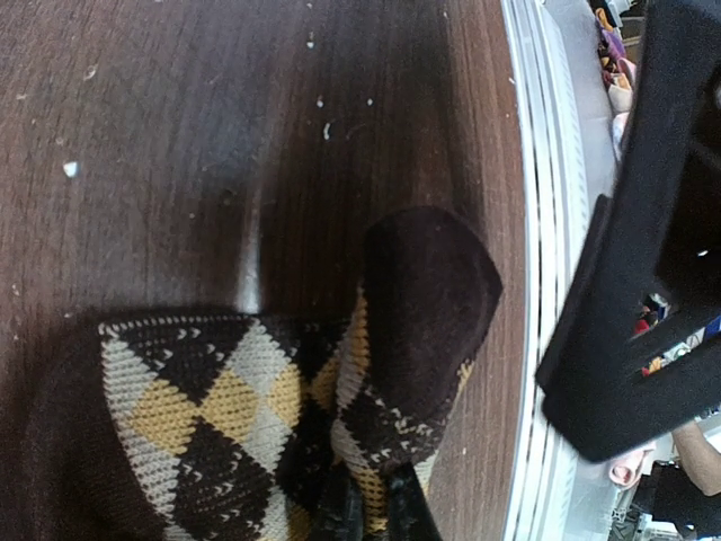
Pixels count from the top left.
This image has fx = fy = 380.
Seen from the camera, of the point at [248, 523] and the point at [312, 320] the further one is the point at [312, 320].
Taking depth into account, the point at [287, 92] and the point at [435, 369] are 3 inches apart.
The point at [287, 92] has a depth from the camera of 4 inches.
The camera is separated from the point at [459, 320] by 3 inches.
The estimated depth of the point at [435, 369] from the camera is 3 inches.
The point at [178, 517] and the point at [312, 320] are 2 inches apart.
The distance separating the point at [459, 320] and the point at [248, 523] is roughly 3 inches.
